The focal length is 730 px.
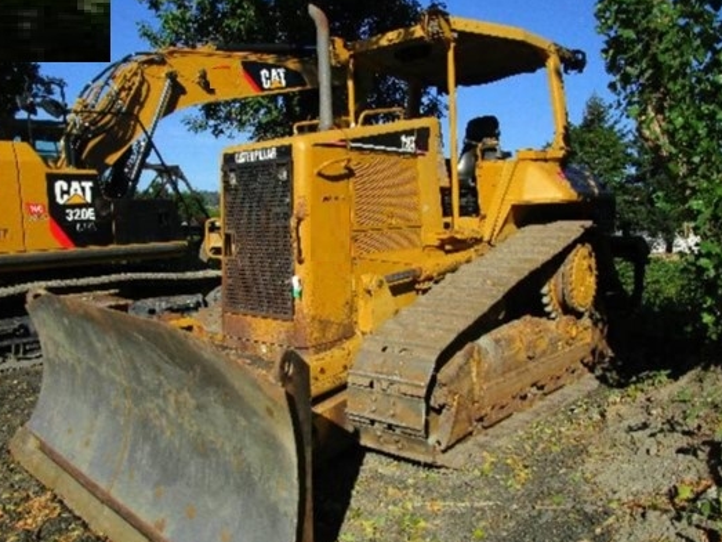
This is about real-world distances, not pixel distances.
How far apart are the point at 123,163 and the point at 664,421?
7.19 meters

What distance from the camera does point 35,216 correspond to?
25.9 ft

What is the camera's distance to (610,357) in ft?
22.0

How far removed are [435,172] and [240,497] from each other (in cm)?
321

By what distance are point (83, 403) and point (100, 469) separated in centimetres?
59

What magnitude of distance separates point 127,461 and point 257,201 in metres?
1.92

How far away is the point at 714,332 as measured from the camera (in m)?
4.32

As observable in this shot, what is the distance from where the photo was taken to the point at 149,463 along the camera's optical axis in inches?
163

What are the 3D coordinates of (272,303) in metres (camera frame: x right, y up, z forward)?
(-0.61, -0.22, 5.09)

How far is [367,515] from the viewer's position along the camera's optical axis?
4.17m

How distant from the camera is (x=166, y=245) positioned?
30.3ft

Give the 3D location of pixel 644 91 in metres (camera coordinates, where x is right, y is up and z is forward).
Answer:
(1.71, 1.08, 4.42)

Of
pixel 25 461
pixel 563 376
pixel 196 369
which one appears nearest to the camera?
pixel 196 369

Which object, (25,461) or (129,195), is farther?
(129,195)

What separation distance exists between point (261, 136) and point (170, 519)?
8997 millimetres

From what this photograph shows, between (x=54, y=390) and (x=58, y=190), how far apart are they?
11.6ft

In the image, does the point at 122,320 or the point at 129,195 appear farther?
the point at 129,195

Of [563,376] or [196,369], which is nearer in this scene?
[196,369]

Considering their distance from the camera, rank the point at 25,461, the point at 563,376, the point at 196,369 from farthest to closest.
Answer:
1. the point at 563,376
2. the point at 25,461
3. the point at 196,369

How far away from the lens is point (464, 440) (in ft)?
15.3

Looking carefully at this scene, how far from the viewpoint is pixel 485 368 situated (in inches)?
191

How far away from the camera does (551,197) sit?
6.07 metres

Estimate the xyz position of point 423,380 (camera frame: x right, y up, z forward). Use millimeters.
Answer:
(345, -609, 4069)
